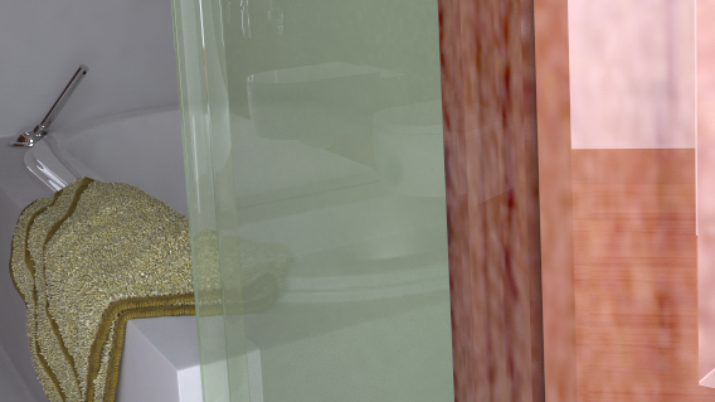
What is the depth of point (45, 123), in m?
2.899
